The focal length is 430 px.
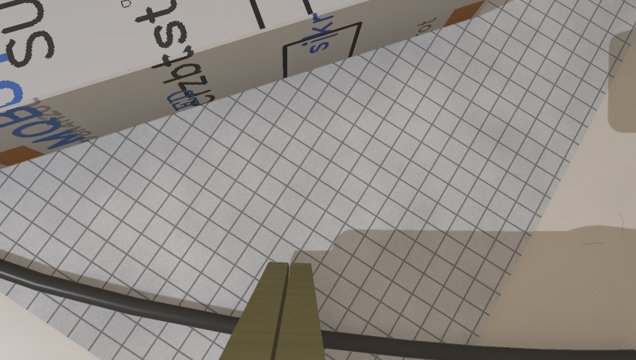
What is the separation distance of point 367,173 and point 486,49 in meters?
0.076

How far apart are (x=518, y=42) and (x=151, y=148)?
159 millimetres

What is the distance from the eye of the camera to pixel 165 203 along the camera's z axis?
0.162 meters

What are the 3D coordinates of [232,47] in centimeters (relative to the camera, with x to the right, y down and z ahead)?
(-2.7, -4.2, 13.6)

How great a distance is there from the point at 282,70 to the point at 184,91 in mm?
38

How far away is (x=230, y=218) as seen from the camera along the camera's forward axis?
0.163 m

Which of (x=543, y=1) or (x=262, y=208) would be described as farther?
(x=543, y=1)

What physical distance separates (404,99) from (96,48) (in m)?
0.113

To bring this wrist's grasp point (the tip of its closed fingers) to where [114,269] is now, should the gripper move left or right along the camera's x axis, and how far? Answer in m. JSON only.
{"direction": "left", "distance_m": 0.065}

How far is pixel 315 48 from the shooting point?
157 millimetres

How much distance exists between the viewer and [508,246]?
168 mm

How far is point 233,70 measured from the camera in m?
0.151

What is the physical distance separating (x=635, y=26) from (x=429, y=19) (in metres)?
0.099

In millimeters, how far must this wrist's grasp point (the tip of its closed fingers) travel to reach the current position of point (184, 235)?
44

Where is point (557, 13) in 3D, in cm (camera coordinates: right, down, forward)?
(10.5, -7.3, 18.8)

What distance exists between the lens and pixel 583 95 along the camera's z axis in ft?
0.596

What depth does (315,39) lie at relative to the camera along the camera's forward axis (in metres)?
0.150

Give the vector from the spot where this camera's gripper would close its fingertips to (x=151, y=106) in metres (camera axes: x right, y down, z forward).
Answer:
(-0.050, -0.063, 0.001)

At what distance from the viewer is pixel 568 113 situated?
0.590 ft

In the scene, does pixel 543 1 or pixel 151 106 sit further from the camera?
pixel 543 1

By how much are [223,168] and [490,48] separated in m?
0.123

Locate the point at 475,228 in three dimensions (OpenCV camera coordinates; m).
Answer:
(0.062, 0.019, 0.169)

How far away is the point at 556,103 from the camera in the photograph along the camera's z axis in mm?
180
